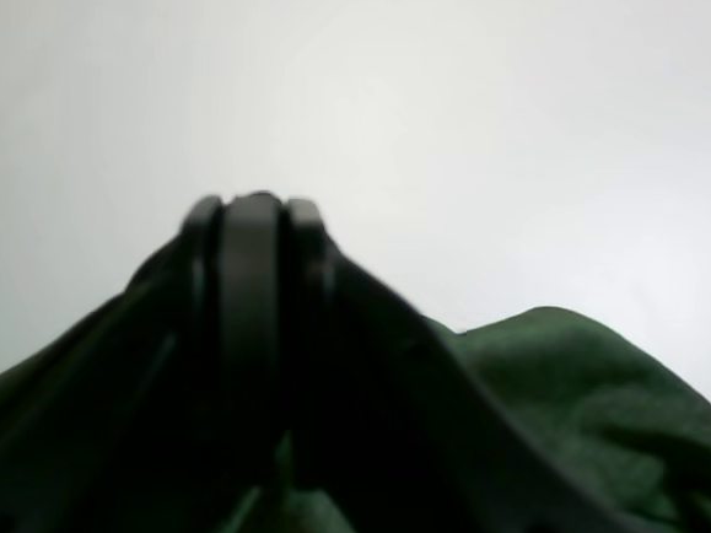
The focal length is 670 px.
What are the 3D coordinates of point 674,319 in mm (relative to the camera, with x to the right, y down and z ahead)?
(113, 19, 257)

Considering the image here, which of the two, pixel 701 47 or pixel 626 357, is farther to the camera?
pixel 701 47

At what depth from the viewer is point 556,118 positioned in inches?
10.93

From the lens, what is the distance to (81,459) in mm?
62

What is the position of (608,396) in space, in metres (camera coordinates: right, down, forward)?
(0.076, 0.040, 0.217)

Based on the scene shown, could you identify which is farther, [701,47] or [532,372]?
[701,47]

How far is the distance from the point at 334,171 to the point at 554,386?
10.3cm

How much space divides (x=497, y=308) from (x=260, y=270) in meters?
0.16

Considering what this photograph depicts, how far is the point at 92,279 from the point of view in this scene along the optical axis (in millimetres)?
209

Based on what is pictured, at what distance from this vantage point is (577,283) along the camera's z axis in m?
0.25

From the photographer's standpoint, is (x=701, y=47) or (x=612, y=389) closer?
(x=612, y=389)

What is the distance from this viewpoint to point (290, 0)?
0.27 m

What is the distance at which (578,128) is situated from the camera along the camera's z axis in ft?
0.91

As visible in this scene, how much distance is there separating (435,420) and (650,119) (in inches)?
10.03

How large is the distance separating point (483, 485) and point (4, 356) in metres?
0.18

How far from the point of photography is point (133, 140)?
23.0 centimetres

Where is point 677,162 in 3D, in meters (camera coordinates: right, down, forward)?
(0.125, -0.041, 0.284)

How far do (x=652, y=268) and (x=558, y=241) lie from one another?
0.121ft

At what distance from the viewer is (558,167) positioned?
26.9 centimetres

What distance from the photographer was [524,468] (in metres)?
0.07

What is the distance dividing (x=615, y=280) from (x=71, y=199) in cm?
19.4
